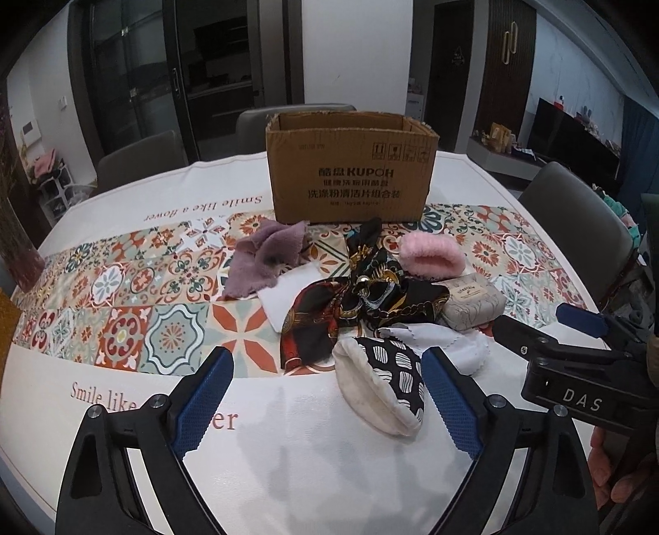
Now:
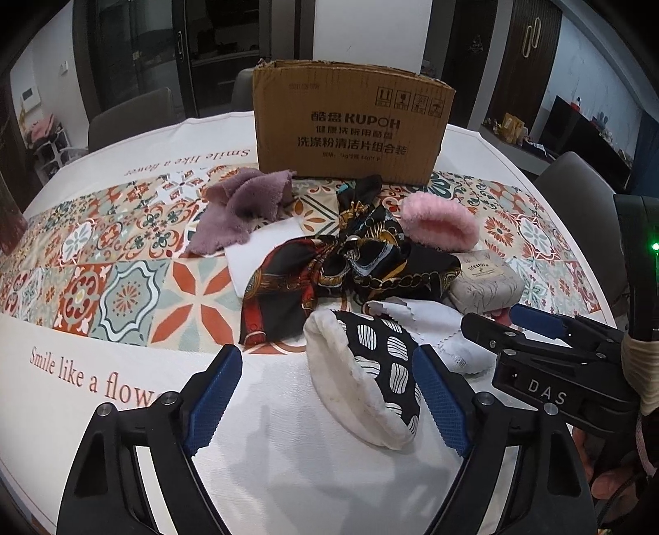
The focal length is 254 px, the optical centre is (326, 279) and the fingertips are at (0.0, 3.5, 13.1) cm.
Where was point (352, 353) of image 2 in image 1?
[371, 366]
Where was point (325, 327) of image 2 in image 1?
[351, 350]
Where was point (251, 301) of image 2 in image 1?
[287, 334]
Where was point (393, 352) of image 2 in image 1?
[400, 364]
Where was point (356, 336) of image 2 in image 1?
[373, 354]
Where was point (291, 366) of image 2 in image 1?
[323, 382]
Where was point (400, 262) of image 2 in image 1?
[400, 296]
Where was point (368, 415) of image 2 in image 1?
[386, 411]
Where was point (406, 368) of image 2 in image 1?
[411, 374]
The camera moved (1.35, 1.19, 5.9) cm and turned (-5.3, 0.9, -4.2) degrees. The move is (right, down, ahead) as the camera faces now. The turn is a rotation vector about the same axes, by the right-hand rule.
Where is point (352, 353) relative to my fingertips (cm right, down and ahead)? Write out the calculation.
Match in image 1: (371, 366)
Lens distortion: too large to triangulate
Depth ≈ 13.8 cm
Right of the camera = (x − centre x) × depth / focal length = (352 − 326) × 13.8 / 254 = 1.4 cm
Down from the camera = (y − centre y) × depth / focal length = (353 − 279) × 13.8 / 254 = 4.0 cm
Offset = (right, down, depth) − fingertips = (1.4, 4.0, 13.8) − (0.0, 3.5, 13.1) = (1.4, 0.5, 0.7) cm
Would closing now pinch that exact spot? maybe
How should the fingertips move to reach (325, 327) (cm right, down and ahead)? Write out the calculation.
Match in image 1: (351, 350)
Lens distortion: small
Without the rotation = (351, 350) rotated by (5.3, -0.9, 4.2) degrees = (342, 327)
Parallax in x = 342 − 325 = 17 px
Pixels from centre = 342 − 326 = 16 px
Depth = (focal length × move right − pixels from centre × move ahead) / parallax = (254 × 1.35 − 16 × 5.9) / 17 = (342.9 − 94.4) / 17 = 248.5 / 17 = 14.6 cm
Right of the camera = (x − centre x) × depth / focal length = (325 − 326) × 14.6 / 254 = -0.1 cm
Down from the camera = (y − centre y) × depth / focal length = (327 − 279) × 14.6 / 254 = 2.8 cm
Offset = (right, down, depth) − fingertips = (-0.1, 2.8, 14.6) − (0.0, 3.5, 13.1) = (-0.1, -0.7, 1.5) cm
Would closing now pinch that exact spot? no
